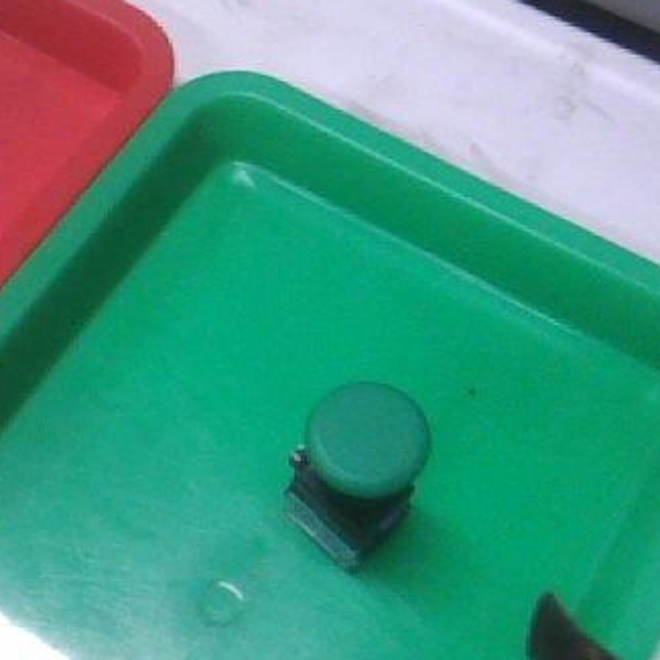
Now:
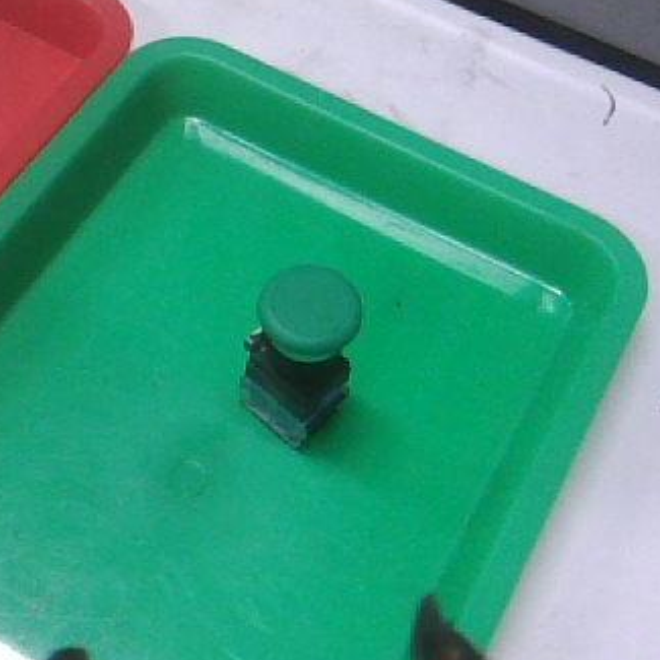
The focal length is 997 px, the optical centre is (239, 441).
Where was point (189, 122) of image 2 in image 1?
[238, 169]
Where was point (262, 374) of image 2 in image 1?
[310, 495]
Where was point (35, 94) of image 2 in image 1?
[64, 134]
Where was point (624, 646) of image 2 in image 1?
out of view
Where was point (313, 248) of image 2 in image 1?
[375, 321]
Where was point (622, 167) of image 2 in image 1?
out of view
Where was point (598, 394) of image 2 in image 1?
out of view
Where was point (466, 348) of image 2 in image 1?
[552, 447]
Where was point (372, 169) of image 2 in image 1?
[447, 229]
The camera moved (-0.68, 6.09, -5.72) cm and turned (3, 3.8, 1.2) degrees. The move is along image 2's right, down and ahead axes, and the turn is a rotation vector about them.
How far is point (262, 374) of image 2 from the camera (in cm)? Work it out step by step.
Match in image 1: (310, 495)
Lens distortion: small
Without the rotation = (310, 495) rotated by (-3, -3.8, -1.2) degrees = (246, 547)
Disparity in y = 547 - 374 = 173 px
Pixels from centre = 547 - 441 = 106 px
Depth = (focal length × move down - pixels from centre × move ahead) / disparity = (997 × 6.09 - 106 × (-5.72)) / 173 = (6071.73 - (-606.32)) / 173 = 6678.05 / 173 = 38.6 cm
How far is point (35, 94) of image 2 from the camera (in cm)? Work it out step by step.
Match in image 1: (64, 134)
Lens distortion: small
Without the rotation = (64, 134) rotated by (-3, -3.8, -1.2) degrees = (-8, 191)
Disparity in y = 191 - 94 = 97 px
Pixels from centre = 191 - 441 = -250 px
Depth = (focal length × move down - pixels from centre × move ahead) / disparity = (997 × 6.09 - (-250) × (-5.72)) / 97 = (6071.73 - 1430) / 97 = 4641.73 / 97 = 47.9 cm
